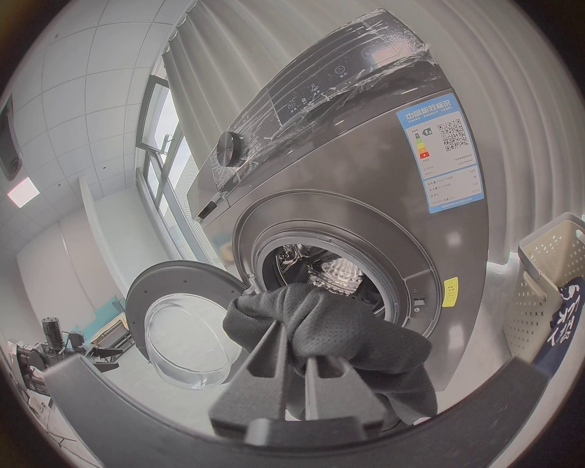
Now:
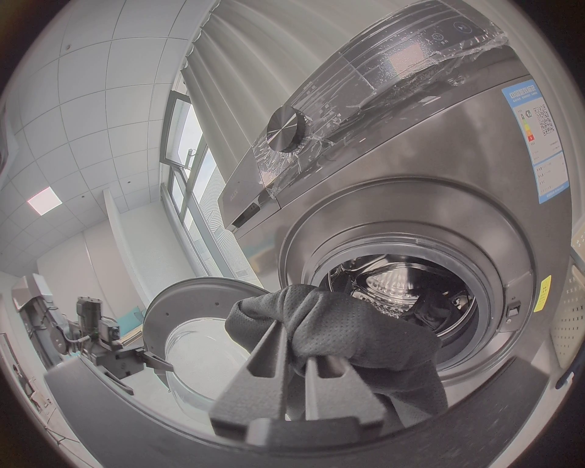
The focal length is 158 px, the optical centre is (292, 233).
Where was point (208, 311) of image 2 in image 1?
[179, 288]
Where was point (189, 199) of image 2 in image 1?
[164, 185]
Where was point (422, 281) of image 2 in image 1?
hidden
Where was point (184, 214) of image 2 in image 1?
[160, 199]
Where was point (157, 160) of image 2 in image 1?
[133, 144]
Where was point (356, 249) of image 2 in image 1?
[281, 240]
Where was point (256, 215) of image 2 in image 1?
[214, 210]
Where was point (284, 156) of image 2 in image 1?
[228, 169]
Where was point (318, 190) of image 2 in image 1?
[252, 196]
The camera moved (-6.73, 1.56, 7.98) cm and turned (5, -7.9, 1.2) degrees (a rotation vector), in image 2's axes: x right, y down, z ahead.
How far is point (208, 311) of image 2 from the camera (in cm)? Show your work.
In image 1: (179, 288)
Lens distortion: too large to triangulate
Estimated depth ≈ 29.2 cm
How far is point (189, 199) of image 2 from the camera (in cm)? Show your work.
In image 1: (164, 185)
Lens distortion: too large to triangulate
Estimated depth ≈ 246.0 cm
